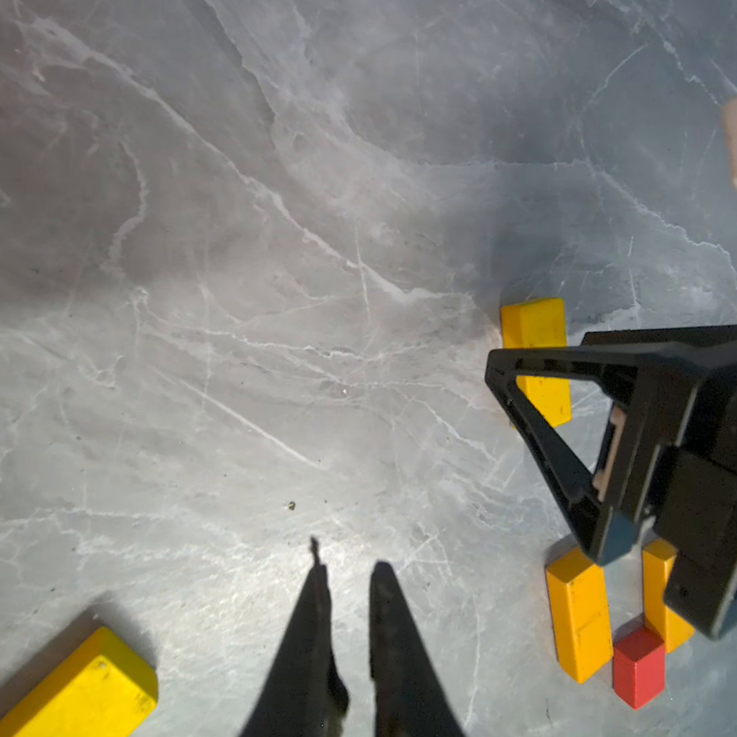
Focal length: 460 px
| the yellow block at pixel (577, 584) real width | 0.03 m |
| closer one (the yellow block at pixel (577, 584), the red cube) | the yellow block |
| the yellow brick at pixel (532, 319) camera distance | 0.22 m |
